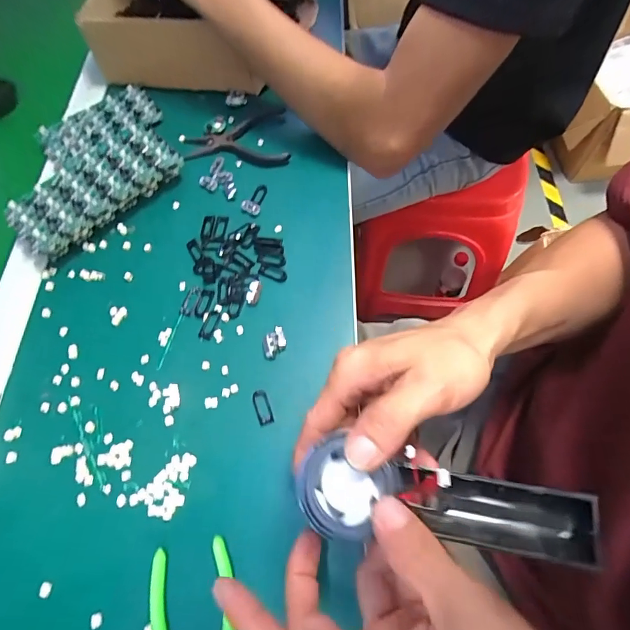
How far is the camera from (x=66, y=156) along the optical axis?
17.66 inches

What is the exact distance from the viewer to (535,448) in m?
0.355

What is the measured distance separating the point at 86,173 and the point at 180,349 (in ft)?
0.682

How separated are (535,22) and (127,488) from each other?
50.3 cm

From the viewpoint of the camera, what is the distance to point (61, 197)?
1.288ft

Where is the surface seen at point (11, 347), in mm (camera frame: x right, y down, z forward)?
(-268, 29, 359)

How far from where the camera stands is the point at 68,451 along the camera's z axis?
1.046ft

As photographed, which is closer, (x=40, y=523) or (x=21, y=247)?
(x=40, y=523)

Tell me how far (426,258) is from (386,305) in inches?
8.39

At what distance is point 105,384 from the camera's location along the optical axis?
0.343 metres

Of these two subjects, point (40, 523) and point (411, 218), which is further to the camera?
point (411, 218)

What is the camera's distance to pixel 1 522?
30.1 cm

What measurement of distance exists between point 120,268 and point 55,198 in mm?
92

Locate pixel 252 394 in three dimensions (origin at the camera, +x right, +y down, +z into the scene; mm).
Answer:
(-51, 64, 330)

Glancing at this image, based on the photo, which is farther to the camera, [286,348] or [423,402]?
[286,348]

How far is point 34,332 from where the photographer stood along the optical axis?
366 millimetres

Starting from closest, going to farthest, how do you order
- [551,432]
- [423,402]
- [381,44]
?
[423,402] < [551,432] < [381,44]

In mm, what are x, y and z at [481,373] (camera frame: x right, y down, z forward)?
(94, 33, 229)

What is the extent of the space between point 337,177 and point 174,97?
0.232 meters

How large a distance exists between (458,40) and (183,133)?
0.301 meters

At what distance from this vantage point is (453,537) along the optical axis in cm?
22.5

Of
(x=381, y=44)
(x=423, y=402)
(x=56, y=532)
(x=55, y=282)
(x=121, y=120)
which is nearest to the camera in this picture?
(x=423, y=402)

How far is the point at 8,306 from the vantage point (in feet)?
1.245
